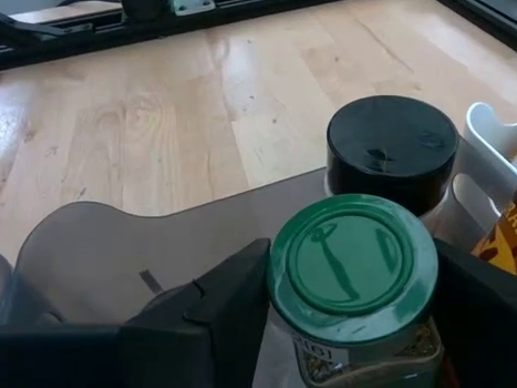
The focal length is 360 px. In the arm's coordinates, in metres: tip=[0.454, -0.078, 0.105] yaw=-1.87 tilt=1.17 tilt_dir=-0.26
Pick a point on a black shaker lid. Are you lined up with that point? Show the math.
Black shaker lid: pixel (390, 144)
Going straight down, the gripper lands at: (345, 252)
Error right in the image ≈ 0.017 m
Error up in the image ≈ 0.030 m
Image right, in the arm's axes = (cos(yaw), sin(yaw)) = (cos(-1.87), sin(-1.87)) = (-0.295, -0.956)
Image up, in the arm's axes = (-sin(yaw), cos(yaw)) = (0.956, -0.295)
Move = error right × image right + error up × image up = 0.017 × (-0.295, -0.956) + 0.030 × (0.956, -0.295) = (0.024, -0.025) m
Target = tip + move = (0.454, -0.078) + (0.024, -0.025) = (0.478, -0.103) m
Distance to move = √(0.024² + (-0.025)²) = 0.035 m
Lined up (within 0.02 m)? 0.035 ≥ 0.02, so no
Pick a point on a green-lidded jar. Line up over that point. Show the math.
Green-lidded jar: pixel (354, 265)
Going straight down, the gripper lands at: (345, 252)
Error right in the image ≈ 0.002 m
Error up in the image ≈ -0.012 m
Image right, in the arm's axes = (cos(yaw), sin(yaw)) = (cos(-1.87), sin(-1.87)) = (-0.295, -0.956)
Image up, in the arm's axes = (-sin(yaw), cos(yaw)) = (0.956, -0.295)
Move = error right × image right + error up × image up = 0.002 × (-0.295, -0.956) + (-0.012) × (0.956, -0.295) = (-0.012, 0.002) m
Target = tip + move = (0.454, -0.078) + (-0.012, 0.002) = (0.442, -0.076) m
Distance to move = √((-0.012)² + 0.002²) = 0.012 m
Lined up already (within 0.02 m)? 0.012 < 0.02, so yes
